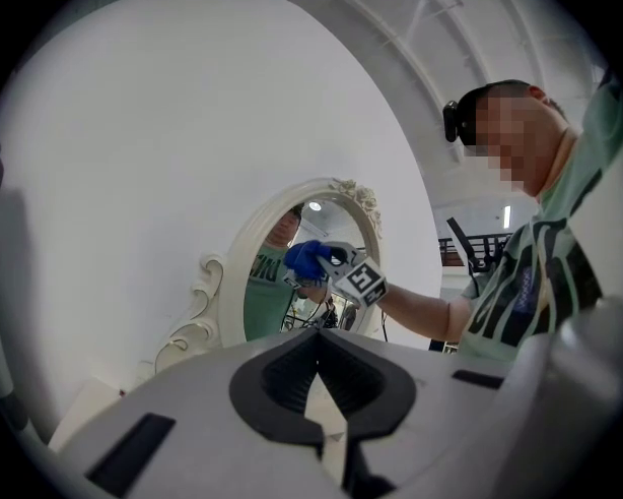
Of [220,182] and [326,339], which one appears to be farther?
[220,182]

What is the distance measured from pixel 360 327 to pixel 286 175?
0.560 m

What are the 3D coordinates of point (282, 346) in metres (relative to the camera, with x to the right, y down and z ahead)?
(-0.017, 0.056, 0.079)

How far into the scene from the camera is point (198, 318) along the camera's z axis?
0.793ft

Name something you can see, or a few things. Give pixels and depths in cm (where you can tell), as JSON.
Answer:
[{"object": "mirror", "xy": [265, 289]}, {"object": "cloth", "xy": [305, 259], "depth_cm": 38.3}]

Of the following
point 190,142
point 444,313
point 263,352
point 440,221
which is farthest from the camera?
point 440,221

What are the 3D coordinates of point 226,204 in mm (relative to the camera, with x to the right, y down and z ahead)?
(-176, -93, 291)

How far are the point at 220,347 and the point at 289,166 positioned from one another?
0.455 metres

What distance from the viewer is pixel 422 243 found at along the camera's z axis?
1000 mm

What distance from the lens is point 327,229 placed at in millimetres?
490

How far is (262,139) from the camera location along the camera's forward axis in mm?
339

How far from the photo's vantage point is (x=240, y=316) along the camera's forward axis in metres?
0.278

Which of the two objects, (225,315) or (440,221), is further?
(440,221)

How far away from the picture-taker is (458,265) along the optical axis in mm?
3068

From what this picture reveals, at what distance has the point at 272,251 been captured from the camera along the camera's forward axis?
14.52 inches

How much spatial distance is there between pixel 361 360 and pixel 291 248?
34.8 cm

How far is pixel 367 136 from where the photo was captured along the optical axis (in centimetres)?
64.9

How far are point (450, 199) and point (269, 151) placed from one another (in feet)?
19.044
